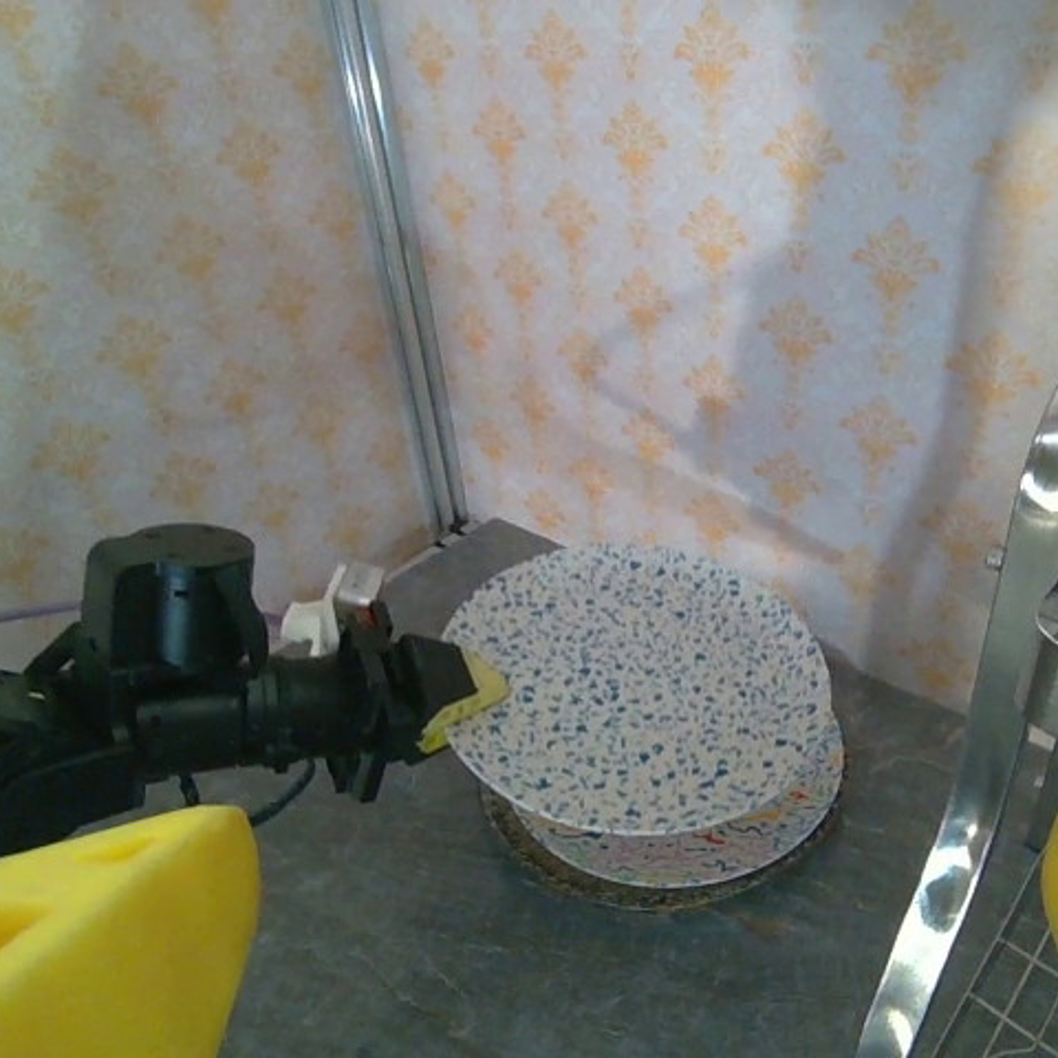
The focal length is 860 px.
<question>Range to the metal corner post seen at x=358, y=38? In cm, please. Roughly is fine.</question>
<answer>73</answer>
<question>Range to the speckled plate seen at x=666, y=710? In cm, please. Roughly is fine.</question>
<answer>52</answer>
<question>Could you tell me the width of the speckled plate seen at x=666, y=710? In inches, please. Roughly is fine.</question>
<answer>8</answer>
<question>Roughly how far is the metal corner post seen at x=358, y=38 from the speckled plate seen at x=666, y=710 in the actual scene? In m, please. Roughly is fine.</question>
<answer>0.63</answer>
